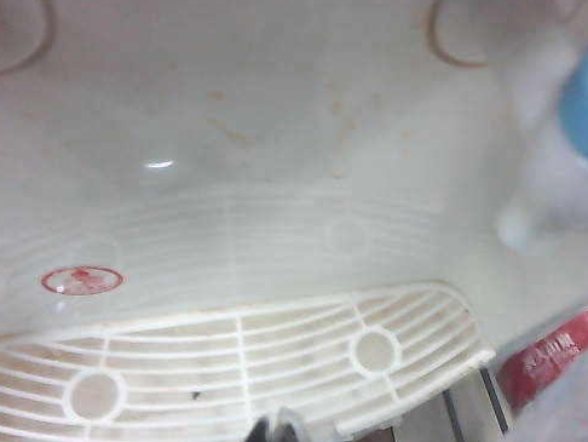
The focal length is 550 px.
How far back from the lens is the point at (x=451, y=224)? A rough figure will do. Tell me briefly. From where the picture was taken, the point at (x=451, y=224) is about 8 inches away.
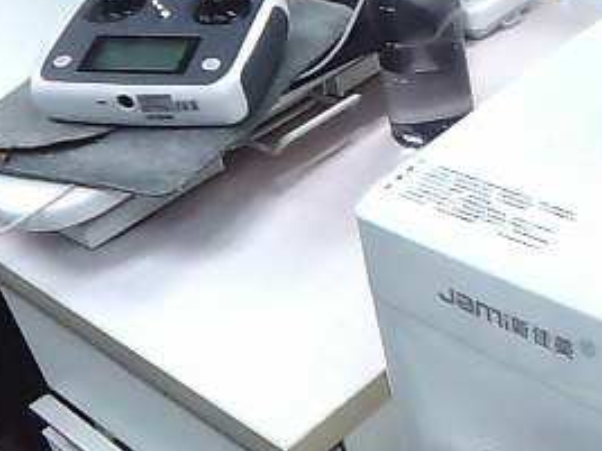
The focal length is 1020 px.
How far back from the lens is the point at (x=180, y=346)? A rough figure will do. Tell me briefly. From where the picture was taken, the point at (x=180, y=346) is about 26 inches away.
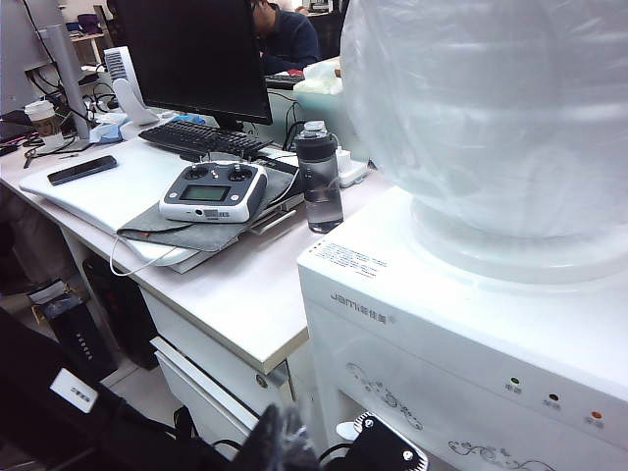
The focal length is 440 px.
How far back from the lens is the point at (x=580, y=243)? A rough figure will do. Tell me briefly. From where the picture was taken, the point at (x=580, y=243) is about 13 inches away.
